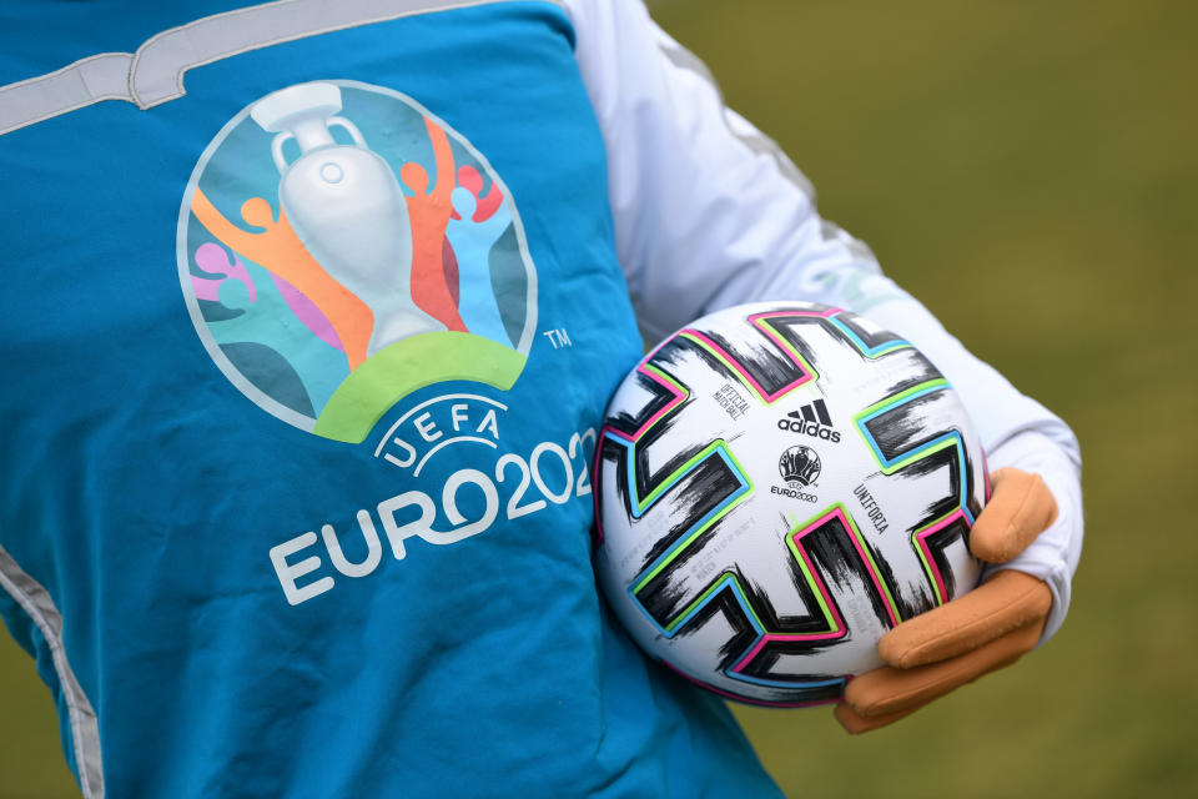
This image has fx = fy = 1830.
The depth at the adidas soccer ball at [783, 501] is 993 millimeters.
The distance from the camera to the orange glove at [965, 618] is 1014 millimeters.
From where the picture was taken, point [997, 626] is about 1025 millimeters away.
The distance from the camera to point [328, 599] is 914 millimeters.
In camera coordinates, point [589, 224] has a depth of 1018 millimeters.
The z-distance from the camera to point [353, 623] is 920 millimeters.
A straight line from the orange glove at [965, 618] to point [328, 599] would be 353 millimeters long.
